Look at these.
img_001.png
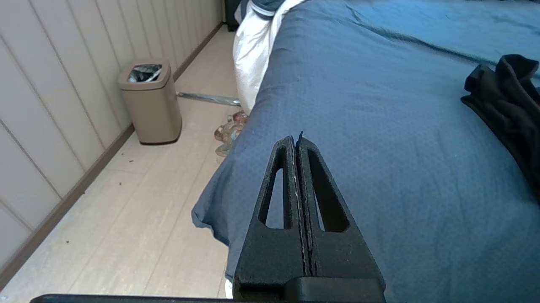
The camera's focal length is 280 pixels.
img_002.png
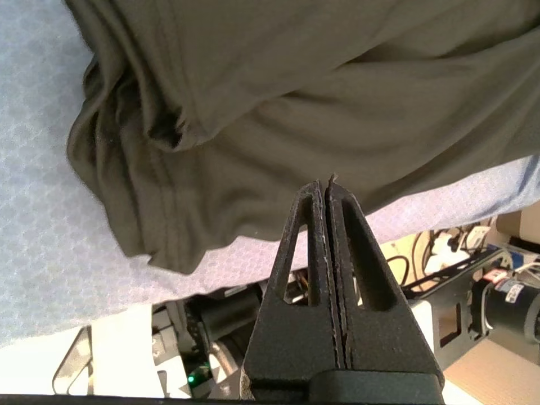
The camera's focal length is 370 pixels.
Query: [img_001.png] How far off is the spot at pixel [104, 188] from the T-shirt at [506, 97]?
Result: 1290 millimeters.
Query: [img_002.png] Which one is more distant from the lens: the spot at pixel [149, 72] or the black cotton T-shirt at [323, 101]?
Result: The black cotton T-shirt at [323, 101].
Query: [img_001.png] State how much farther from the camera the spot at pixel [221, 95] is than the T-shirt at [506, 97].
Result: 1240 millimeters.
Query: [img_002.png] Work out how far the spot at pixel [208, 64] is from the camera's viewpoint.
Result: 165 millimeters.
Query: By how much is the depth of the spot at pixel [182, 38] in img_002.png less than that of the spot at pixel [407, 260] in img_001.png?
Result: 127 millimeters.
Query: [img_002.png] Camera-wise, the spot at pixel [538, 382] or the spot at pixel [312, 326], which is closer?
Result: The spot at pixel [312, 326].
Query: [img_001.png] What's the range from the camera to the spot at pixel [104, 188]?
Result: 1135 millimeters.
